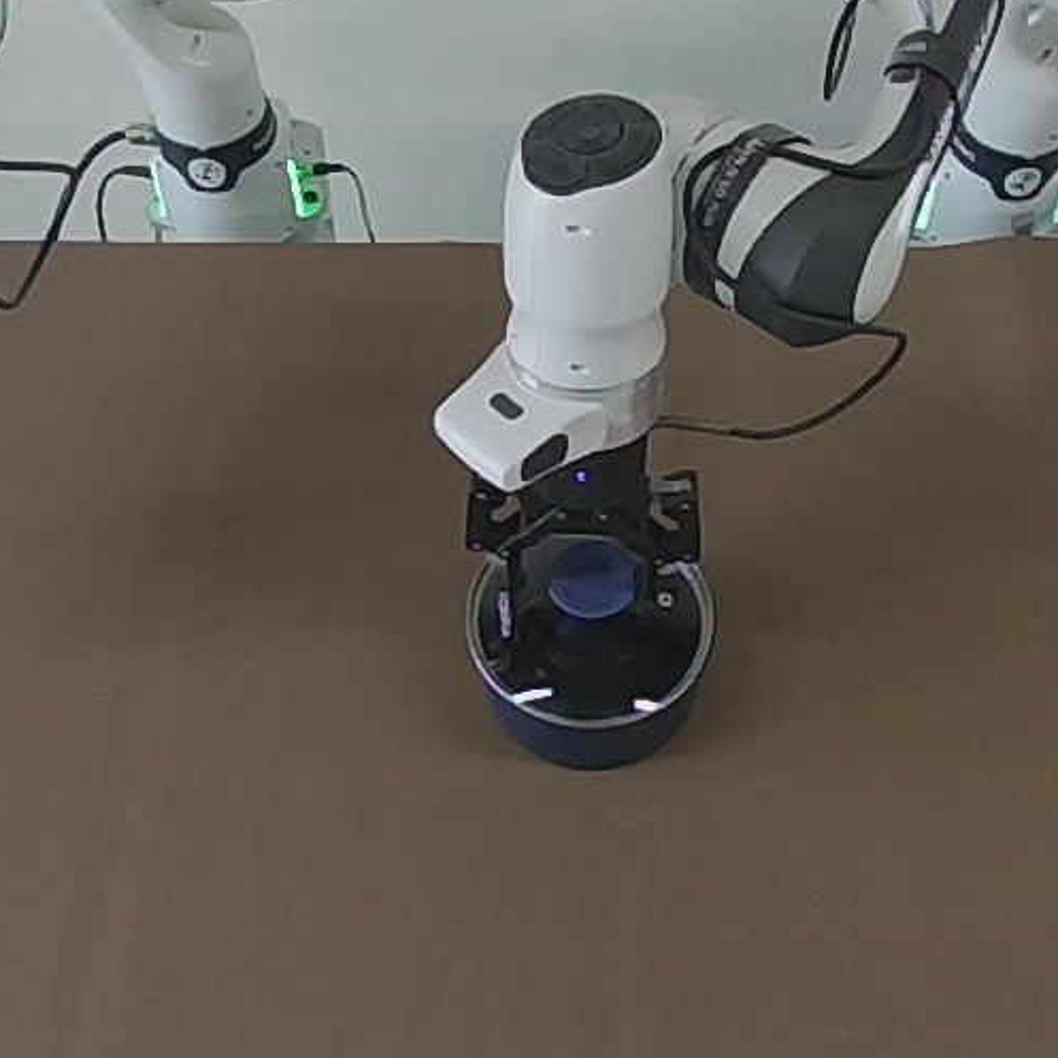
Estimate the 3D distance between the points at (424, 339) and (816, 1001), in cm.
64.1
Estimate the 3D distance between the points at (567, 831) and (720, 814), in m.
0.11
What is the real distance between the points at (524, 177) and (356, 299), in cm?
60.2
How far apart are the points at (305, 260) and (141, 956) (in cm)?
63.9
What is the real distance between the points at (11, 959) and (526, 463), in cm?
49.2
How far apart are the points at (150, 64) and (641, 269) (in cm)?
77.1
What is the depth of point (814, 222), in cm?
64.5
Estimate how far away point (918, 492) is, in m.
1.08
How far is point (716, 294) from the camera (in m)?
0.70
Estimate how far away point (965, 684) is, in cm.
97.4
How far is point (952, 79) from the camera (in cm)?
68.5
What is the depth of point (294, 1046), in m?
0.82
